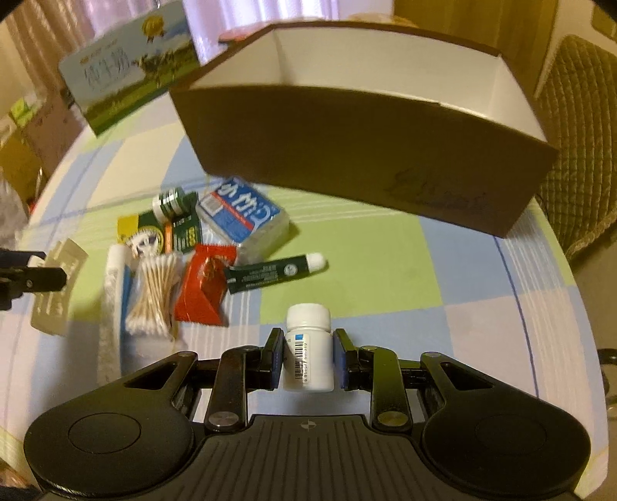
Could you check which is nearer to the camera, the green card at (162, 235) or the red sachet at (204, 285)?
The red sachet

How far apart are the small jar at (170, 200) and the white tube at (112, 293) in real space, point to point? Roughly is fine.
11 cm

If you stretched a string from the small white pill bottle at (309, 347) straight to the spot at (322, 203), how long would it be? Roughly is fine.
17 cm

Could you estimate how far the blue tissue pack at (243, 216) is from the camera? Roughly is fine.
23 cm

How long would a straight line from the green card at (162, 235) to the dark green tube at (274, 272) be? Roughly is fine.
14 cm

Determine whether the small white pill bottle at (309, 347) is located at a distance greater than 29 cm from the camera. True or false?
False

